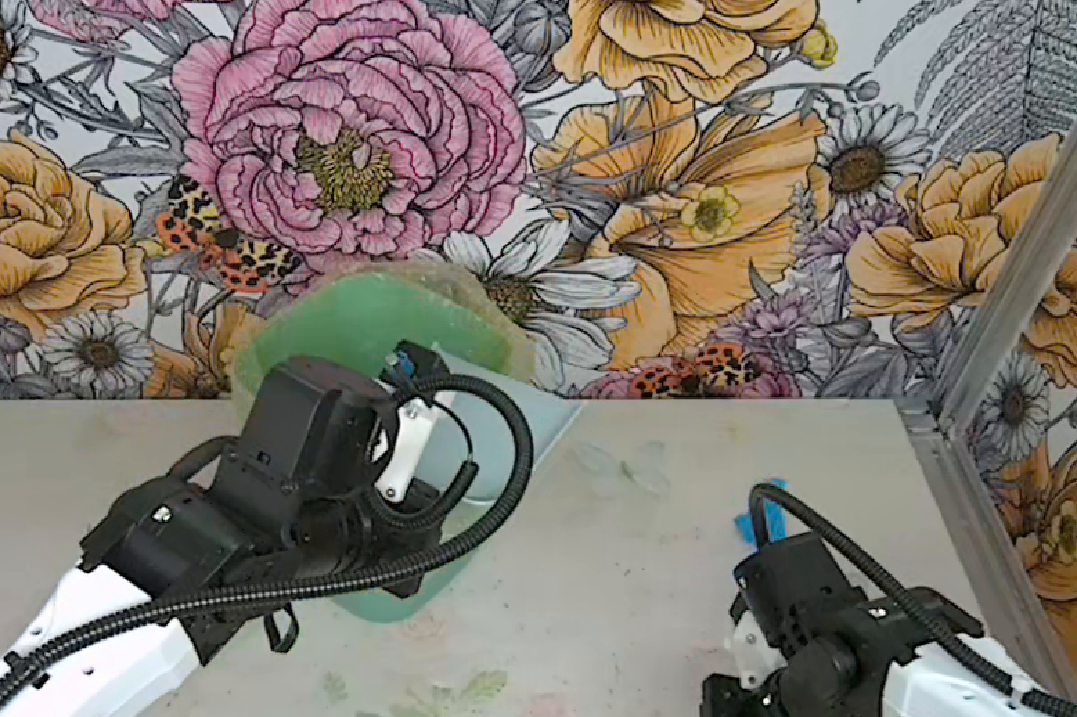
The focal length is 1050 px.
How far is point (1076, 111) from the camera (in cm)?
99.9
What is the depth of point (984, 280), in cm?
115.3
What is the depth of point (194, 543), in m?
0.498
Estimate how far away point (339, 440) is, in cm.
54.2
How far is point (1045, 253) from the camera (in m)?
1.089
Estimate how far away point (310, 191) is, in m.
1.052
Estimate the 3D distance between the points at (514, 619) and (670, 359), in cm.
39.4
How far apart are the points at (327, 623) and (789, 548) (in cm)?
48.6
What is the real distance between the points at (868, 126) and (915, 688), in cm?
65.5
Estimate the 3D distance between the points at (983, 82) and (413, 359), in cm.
70.8
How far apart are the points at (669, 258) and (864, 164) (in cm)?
20.6
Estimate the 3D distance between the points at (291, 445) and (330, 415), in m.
0.025
